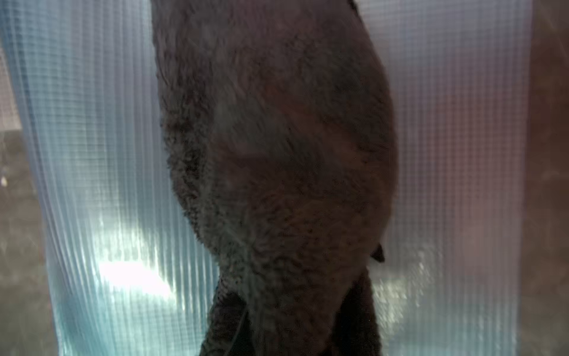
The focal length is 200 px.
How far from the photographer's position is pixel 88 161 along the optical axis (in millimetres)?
100

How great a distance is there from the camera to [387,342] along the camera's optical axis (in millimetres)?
101

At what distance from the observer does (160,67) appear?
0.090 meters

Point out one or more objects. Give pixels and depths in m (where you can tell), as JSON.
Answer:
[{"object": "bag", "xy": [107, 184], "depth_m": 0.100}, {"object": "dark fleecy cloth", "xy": [277, 154]}]

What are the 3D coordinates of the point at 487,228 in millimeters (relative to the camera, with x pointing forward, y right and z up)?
(87, 90, -21)

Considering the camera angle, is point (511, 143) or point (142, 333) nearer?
point (511, 143)

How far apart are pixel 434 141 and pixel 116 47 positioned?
0.150m

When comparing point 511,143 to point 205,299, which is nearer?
point 511,143

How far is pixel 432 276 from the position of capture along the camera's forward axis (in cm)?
9.4

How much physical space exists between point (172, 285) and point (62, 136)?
8.8 centimetres

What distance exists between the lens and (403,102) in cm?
8.5

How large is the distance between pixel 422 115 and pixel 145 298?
0.157 metres

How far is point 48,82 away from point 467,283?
8.59 inches

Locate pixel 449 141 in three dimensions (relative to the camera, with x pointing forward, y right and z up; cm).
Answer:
(8.5, 7.1, 1.3)

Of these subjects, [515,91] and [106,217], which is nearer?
[515,91]

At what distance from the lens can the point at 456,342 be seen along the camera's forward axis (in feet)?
0.312

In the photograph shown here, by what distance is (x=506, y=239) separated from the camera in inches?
3.38

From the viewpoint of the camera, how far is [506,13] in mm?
77
